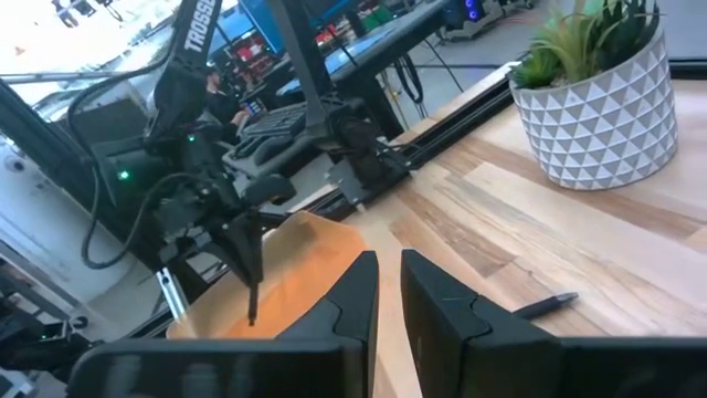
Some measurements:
Q1. Compute the up-down displacement of the patterned pot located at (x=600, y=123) from the gripper's pointing axis in the tool frame. Use a full sentence.
A1. To bring the jaws onto the patterned pot vertically in the wrist view, the gripper should travel 0.7 cm up.

Q2. What lateral offset do the fingertips have to make up to be aligned with the black pen? Use a full sentence.
A2. Relative to the jaws, the side-to-side position of the black pen is 15.3 cm right.

Q3. gripper to the patterned pot: go left or go right? Use a full sentence.
A3. For alignment with the patterned pot, the direction of travel is right.

Q4. Determine the axial distance between the fingertips and the black pen. Use a full sentence.
A4. The gripper's remaining advance to be level with the black pen is 15.2 cm.

